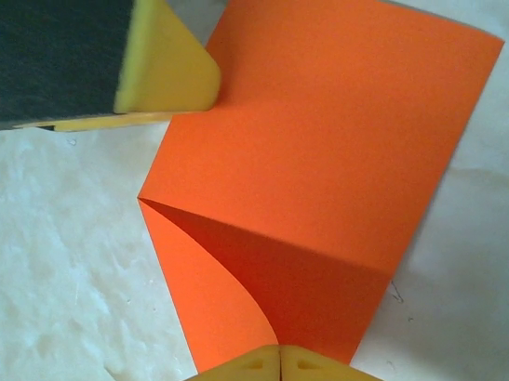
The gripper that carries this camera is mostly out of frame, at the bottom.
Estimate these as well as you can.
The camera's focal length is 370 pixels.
<question>How much approach distance remains between the fingertips and the orange sheet at (x=286, y=195)?</question>
<answer>2.3 inches</answer>
<question>Vertically, in the gripper's view, how far is the orange sheet at (x=286, y=195) from the jaws' center line?</question>
<answer>up 0.9 inches</answer>
